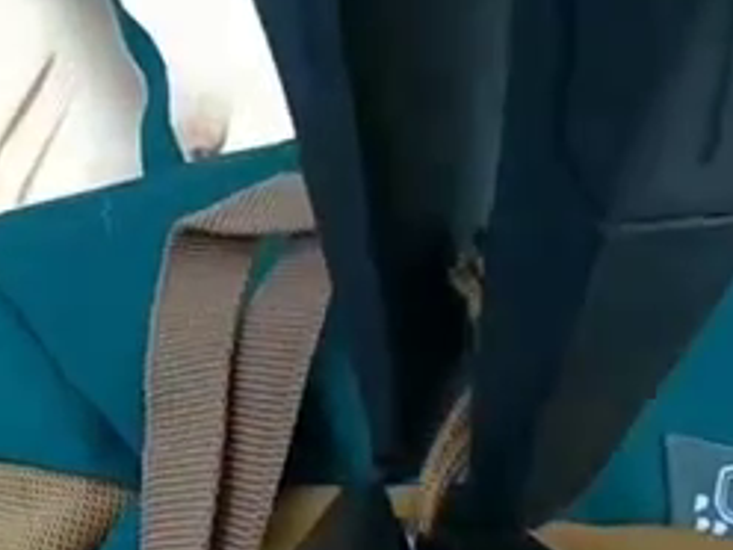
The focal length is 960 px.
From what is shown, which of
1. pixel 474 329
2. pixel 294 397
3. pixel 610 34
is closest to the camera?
pixel 610 34

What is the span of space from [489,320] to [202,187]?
0.101 meters

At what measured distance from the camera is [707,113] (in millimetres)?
67

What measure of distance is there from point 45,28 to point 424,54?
0.219 metres

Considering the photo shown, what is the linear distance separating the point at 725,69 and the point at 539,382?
3.0cm

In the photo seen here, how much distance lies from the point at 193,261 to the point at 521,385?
3.02 inches

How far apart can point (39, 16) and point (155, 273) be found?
5.68 inches

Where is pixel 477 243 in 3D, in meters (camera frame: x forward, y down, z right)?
(0.093, -0.003, 0.010)

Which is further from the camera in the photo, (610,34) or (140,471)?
(140,471)

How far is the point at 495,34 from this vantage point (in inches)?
3.30

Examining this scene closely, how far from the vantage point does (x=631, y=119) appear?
0.068 meters

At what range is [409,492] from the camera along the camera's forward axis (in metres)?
0.098

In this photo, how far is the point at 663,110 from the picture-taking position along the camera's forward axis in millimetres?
67

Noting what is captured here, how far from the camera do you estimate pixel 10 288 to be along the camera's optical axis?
163 mm

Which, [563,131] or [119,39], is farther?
[119,39]

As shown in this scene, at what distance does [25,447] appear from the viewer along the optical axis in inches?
5.75

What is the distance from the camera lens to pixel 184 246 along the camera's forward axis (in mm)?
151

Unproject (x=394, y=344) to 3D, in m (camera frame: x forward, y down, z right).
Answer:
(0.094, 0.007, 0.003)

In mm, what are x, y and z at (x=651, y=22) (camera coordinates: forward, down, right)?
(64, -16, 18)

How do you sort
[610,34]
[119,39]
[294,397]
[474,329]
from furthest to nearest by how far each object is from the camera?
[119,39] → [294,397] → [474,329] → [610,34]

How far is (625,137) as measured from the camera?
6.9 centimetres

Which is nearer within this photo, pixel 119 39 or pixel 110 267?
pixel 110 267
